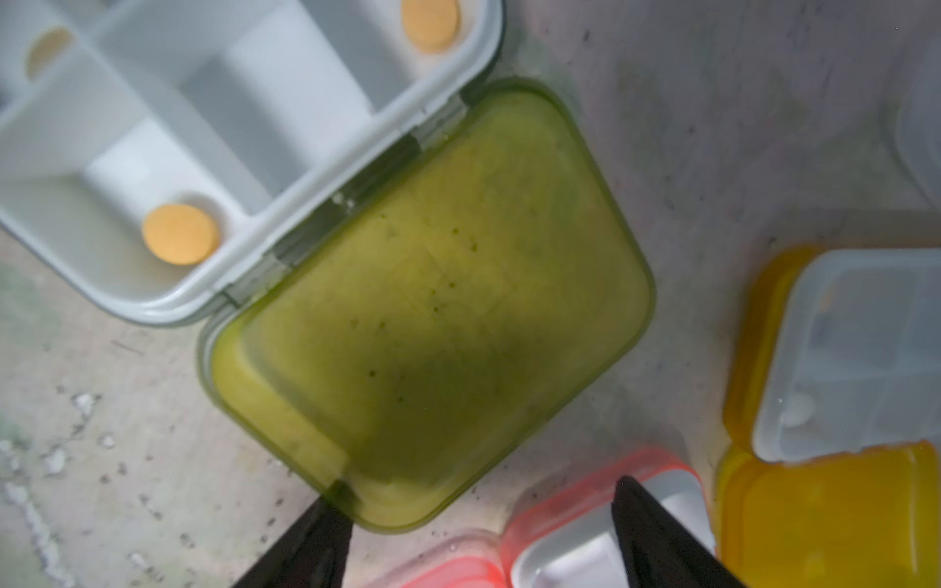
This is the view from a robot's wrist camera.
Tool tip moves 3.3 cm along its heading. Still short of the green lid near (433, 315) afterwards?
Answer: no
From fingertips to the pink box near (560, 529), what's the distance?
Answer: Around 3.1 cm to the pink box near (560, 529).
how far should the hand go to the side and up or down to be in front of the green lid near (433, 315)
Answer: 1.1 cm to the left and 4.5 cm up, then it's aligned.
